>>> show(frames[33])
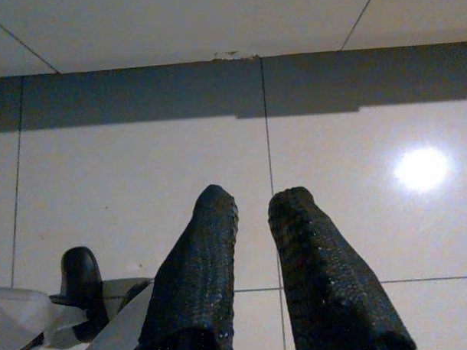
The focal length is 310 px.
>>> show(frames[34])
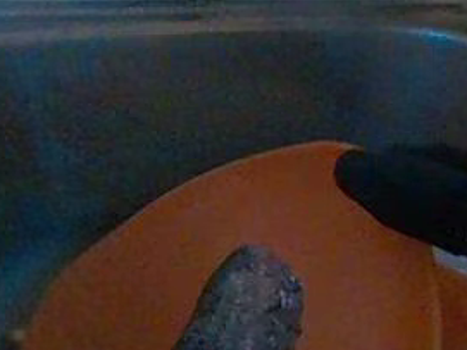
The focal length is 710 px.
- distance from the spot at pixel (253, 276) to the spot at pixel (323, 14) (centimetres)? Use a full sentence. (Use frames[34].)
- As the crow flies, the spot at pixel (253, 276) to the spot at pixel (323, 14) is 47.0 cm.
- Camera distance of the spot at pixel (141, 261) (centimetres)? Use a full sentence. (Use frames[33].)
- The spot at pixel (141, 261) appears at a camera distance of 64.5 cm.
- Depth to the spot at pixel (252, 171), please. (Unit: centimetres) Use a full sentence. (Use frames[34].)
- The spot at pixel (252, 171) is at a depth of 29.8 cm.
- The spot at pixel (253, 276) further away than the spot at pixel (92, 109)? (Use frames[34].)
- no
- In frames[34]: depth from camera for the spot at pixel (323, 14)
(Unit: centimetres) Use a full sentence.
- Along the camera's viewing axis, the spot at pixel (323, 14) is 54.1 cm out.
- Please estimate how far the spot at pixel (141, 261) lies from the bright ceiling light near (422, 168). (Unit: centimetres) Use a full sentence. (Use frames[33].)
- The distance of the spot at pixel (141, 261) from the bright ceiling light near (422, 168) is about 64.1 cm.
